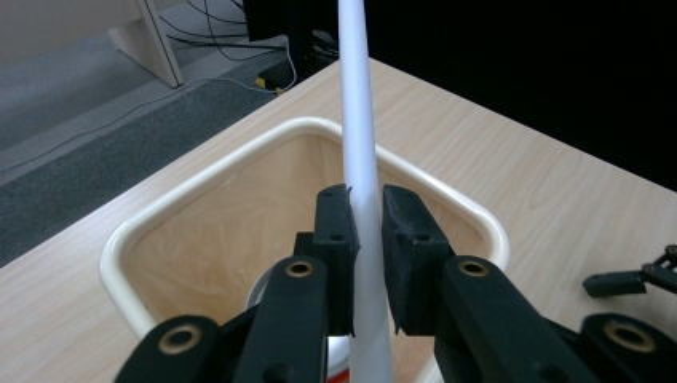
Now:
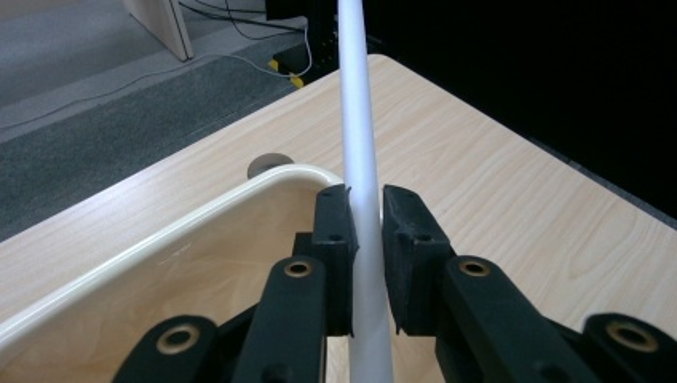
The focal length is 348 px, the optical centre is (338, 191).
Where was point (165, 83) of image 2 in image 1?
[159, 110]
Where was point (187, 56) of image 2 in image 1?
[178, 83]
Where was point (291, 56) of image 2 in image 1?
[276, 73]
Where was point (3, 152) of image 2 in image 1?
[13, 189]
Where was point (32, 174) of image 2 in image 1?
[43, 207]
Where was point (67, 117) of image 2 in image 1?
[70, 151]
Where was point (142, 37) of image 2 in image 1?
[133, 70]
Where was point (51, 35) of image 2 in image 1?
[46, 77]
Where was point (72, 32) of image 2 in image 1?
[66, 72]
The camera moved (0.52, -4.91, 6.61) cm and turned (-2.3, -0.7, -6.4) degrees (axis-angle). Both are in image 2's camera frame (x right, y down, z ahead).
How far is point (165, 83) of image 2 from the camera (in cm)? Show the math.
Match in image 1: (159, 110)
Lens distortion: small
Corrected for the turn = (159, 110) rotated by (2.3, 0.7, 6.4) degrees = (173, 76)
Disparity in x = 173 - 165 = 8 px, too small to triangulate
Depth: about 140.4 cm
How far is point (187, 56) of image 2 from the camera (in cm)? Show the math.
Match in image 1: (178, 83)
Lens distortion: small
Corrected for the turn = (178, 83) rotated by (2.3, 0.7, 6.4) degrees = (195, 51)
Disparity in x = 195 - 187 = 8 px, too small to triangulate
Depth: about 149.9 cm
